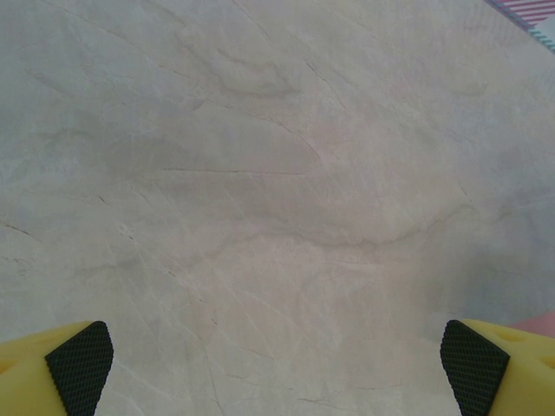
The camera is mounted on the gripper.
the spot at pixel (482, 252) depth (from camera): 321 millimeters
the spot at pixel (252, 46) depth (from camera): 259 millimeters
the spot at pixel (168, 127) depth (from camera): 221 millimeters
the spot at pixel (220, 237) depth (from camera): 222 millimeters
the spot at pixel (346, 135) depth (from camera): 280 millimeters
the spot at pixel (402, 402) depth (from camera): 255 millimeters
